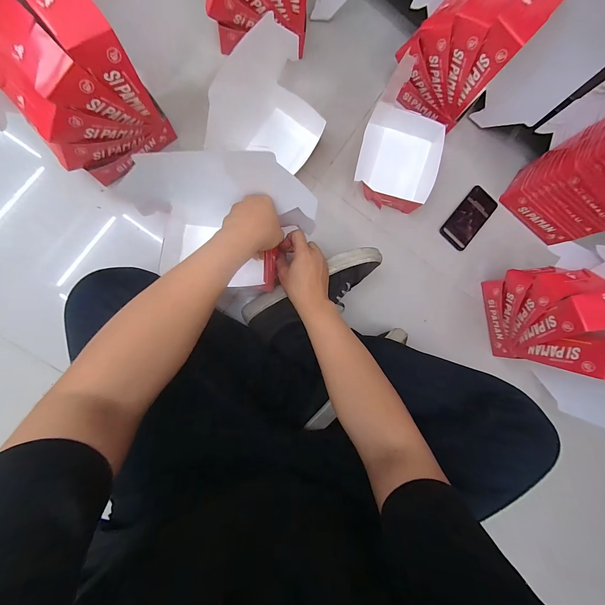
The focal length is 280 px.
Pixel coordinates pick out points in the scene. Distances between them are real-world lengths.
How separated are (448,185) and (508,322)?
32.4 centimetres

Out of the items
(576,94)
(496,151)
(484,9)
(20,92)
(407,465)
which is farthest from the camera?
(496,151)

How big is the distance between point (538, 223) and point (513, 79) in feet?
0.990

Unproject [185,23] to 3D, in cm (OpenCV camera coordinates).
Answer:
(-21.2, -50.5, 50.4)

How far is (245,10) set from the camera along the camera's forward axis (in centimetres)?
49.6

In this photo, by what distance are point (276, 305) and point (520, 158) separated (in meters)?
0.678

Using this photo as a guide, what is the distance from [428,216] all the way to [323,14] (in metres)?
0.490

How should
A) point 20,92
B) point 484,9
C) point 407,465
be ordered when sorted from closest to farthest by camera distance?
point 407,465, point 20,92, point 484,9

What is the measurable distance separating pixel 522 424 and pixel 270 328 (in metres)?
0.396

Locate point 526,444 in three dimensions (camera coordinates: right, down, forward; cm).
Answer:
(30.5, 19.3, 38.0)

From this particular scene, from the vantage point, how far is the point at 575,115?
55.7cm

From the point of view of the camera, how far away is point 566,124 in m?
0.576

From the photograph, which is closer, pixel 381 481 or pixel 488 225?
pixel 381 481

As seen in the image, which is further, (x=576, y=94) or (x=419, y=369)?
(x=576, y=94)

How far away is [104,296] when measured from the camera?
1.359ft

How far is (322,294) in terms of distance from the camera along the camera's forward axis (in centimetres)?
43.0

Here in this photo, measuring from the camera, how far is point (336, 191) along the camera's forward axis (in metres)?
0.598

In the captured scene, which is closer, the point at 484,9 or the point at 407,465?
the point at 407,465

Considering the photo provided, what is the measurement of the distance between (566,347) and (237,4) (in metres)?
0.816

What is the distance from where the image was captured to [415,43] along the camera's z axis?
531mm

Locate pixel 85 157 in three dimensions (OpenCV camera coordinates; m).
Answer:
(-0.352, -0.235, 0.452)

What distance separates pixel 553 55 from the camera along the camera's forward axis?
0.498 metres

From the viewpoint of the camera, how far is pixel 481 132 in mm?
641
